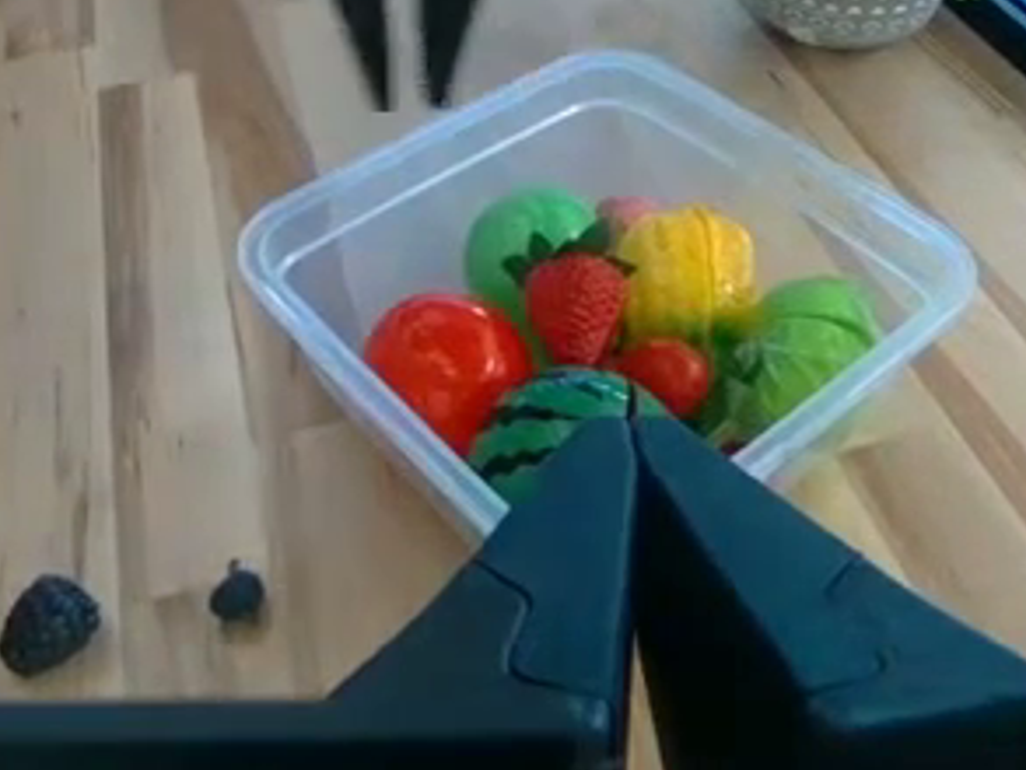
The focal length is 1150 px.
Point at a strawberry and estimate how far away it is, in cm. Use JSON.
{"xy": [569, 278], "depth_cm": 36.1}
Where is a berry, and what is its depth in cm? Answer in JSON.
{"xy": [47, 631], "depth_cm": 31.4}
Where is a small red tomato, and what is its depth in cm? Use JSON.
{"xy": [446, 351], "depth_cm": 33.7}
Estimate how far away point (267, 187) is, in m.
0.471
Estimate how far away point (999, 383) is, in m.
0.387
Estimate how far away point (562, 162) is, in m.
0.430
